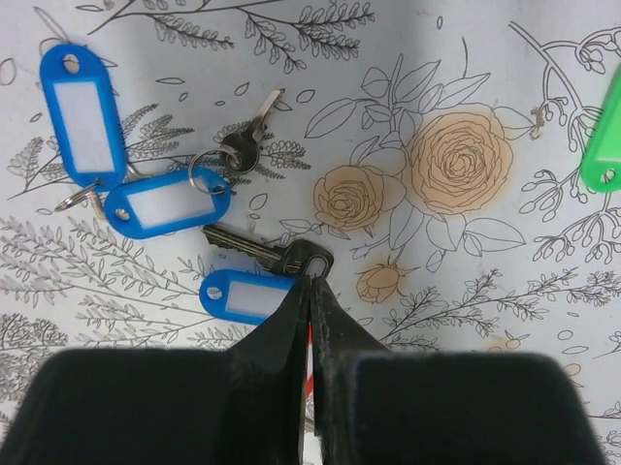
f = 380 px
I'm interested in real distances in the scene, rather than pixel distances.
Work out how far the spot at (147, 154) is from the spot at (283, 165). Tell me briefly.
Roughly 5.0 cm.
Length of the straight line joining the spot at (53, 259) and the spot at (245, 108)? Tell me briefly.
Estimated: 10.3 cm.
What is the depth value of the spot at (283, 165)? Tell me briefly.
About 13.8 cm from the camera.
From where this photo was taken, how far away is the spot at (50, 433)? Tell me briefly.
Looks like 3.0 cm.
Please determine how far apart the spot at (295, 347) and the spot at (324, 199) are. Tell me briefly.
Roughly 7.4 cm.
If I'm looking through this camera, how far away is the spot at (295, 347)? Tell me briefly.
It's about 8.1 cm away.
What's the depth of the spot at (245, 108) in this frame? Tell me briefly.
The camera is 13.0 cm from the spot at (245, 108).
what is distance of the spot at (324, 199) to the camera
Tell me briefly.
Estimated at 14.4 cm.
